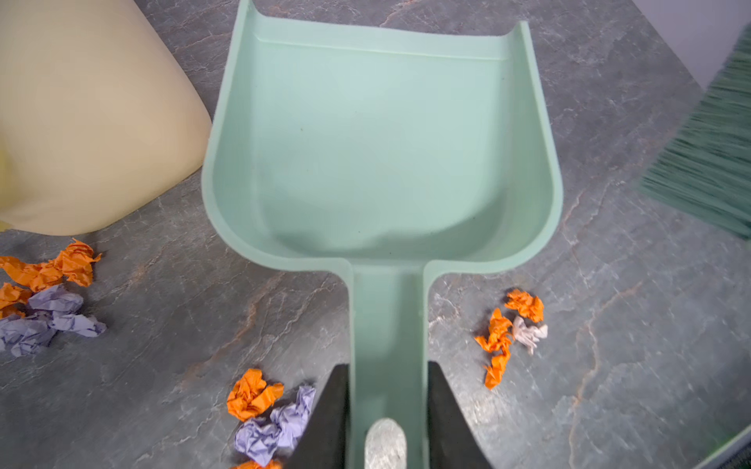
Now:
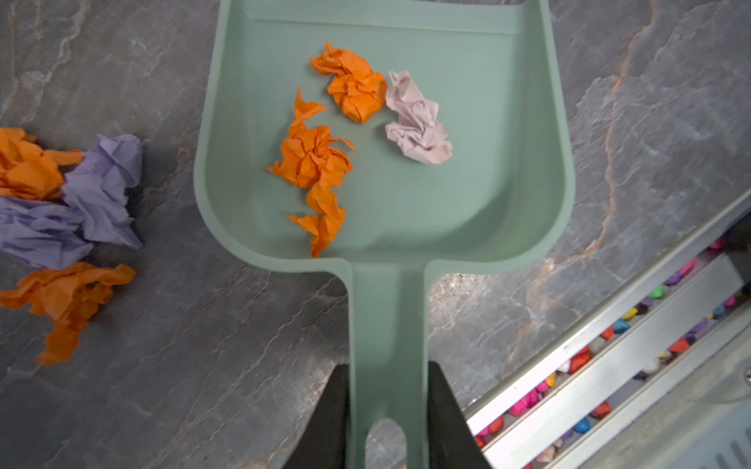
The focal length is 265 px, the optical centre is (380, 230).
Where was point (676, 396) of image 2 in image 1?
out of view
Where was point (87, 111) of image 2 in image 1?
[290, 361]
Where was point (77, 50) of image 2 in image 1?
[294, 328]
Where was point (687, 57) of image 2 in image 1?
[618, 392]
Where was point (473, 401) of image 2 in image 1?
out of view
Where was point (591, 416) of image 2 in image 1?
out of view
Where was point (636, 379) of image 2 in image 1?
out of view
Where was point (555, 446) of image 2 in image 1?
out of view
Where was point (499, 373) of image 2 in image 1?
out of view
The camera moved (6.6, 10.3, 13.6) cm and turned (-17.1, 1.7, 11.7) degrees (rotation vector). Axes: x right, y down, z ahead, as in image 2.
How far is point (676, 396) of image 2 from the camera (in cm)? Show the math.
Same point in image 1: out of view, so can't triangulate
Depth by eye ≈ 14.7 cm
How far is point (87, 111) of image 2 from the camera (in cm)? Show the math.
Same point in image 1: (290, 361)
Lens distortion: small, but non-square pixels can throw off triangulation
Depth by eye ≈ 12.4 cm
